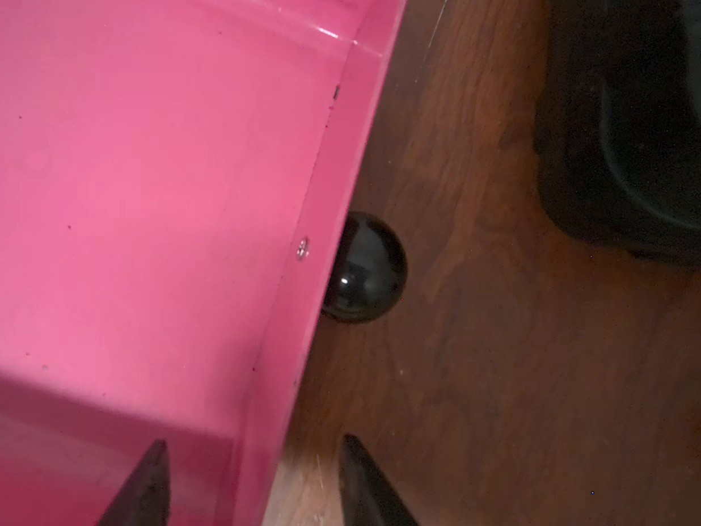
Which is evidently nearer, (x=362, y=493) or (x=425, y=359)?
(x=362, y=493)

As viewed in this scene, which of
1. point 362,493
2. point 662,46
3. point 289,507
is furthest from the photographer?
point 289,507

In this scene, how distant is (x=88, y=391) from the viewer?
0.112m

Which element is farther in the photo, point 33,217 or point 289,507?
point 289,507

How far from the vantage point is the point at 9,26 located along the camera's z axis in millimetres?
109

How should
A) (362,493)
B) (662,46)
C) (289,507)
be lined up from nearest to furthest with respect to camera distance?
1. (362,493)
2. (662,46)
3. (289,507)

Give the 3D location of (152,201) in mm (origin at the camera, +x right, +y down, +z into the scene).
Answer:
(-71, -20, 124)

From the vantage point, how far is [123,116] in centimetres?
12.2

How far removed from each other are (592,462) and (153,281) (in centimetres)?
15.7

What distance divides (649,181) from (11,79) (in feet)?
0.633

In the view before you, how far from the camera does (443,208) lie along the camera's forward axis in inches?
6.33

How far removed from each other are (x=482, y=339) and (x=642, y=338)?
51 mm

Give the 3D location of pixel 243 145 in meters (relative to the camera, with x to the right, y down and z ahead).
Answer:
(-0.040, -0.041, 0.135)

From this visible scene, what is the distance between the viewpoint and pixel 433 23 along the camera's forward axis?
0.173 meters

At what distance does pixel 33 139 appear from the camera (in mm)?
112

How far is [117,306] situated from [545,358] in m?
0.150

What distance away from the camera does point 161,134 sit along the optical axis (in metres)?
0.126

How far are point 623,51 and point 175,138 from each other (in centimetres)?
13.0

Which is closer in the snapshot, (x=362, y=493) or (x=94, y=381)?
(x=362, y=493)

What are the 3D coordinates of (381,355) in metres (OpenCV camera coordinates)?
(0.009, 0.032, 0.151)

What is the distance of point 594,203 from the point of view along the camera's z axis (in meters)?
0.124

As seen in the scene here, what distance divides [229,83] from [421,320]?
109 mm

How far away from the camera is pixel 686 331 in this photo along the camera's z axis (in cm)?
16.1
